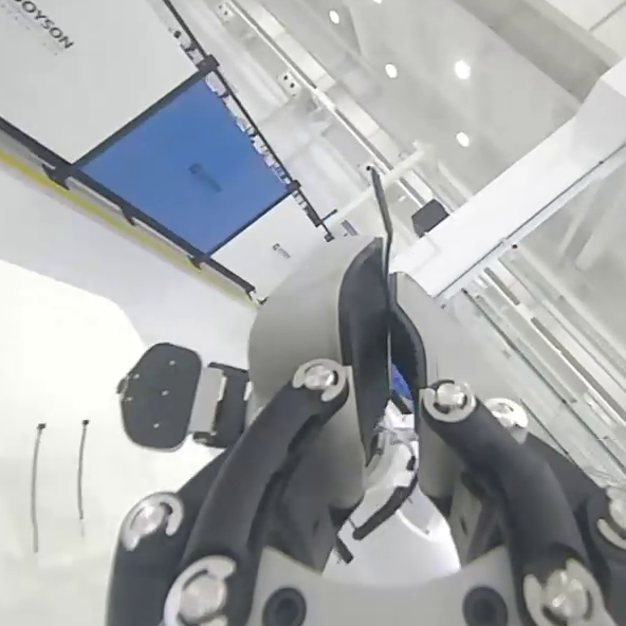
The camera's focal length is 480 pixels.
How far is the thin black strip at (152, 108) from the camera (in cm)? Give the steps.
True span ≈ 87.9 cm
Endpoints: (78, 167), (214, 60)
Apparent span = √((214 − 78)² + (167 − 60)²) = 173 px
Depth = focal length × true span ÷ apparent span = 480 × 87.9 ÷ 173 = 243.9 cm
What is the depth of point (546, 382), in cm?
549.6
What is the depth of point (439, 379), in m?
0.10
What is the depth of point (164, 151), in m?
2.66
